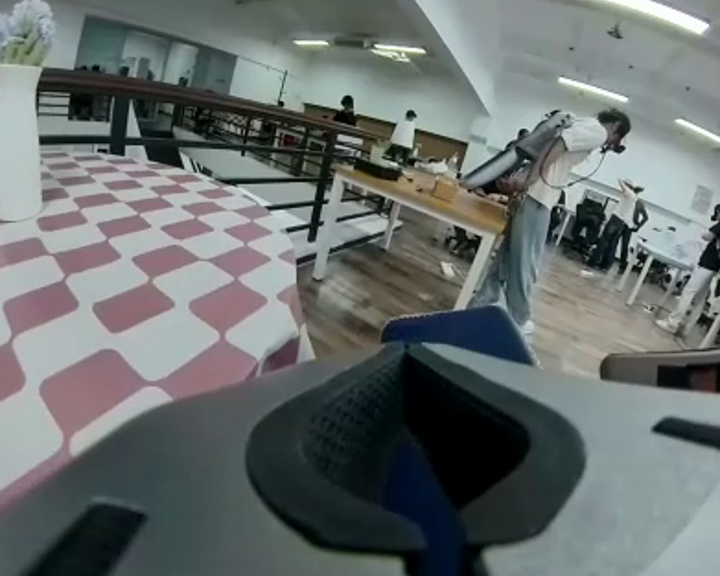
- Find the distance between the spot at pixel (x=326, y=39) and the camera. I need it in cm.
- Estimated at 440.5 cm.
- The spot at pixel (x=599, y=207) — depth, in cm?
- About 353.2 cm from the camera.
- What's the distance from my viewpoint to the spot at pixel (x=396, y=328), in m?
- Approximately 0.487 m.
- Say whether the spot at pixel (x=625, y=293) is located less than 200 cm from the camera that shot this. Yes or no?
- no
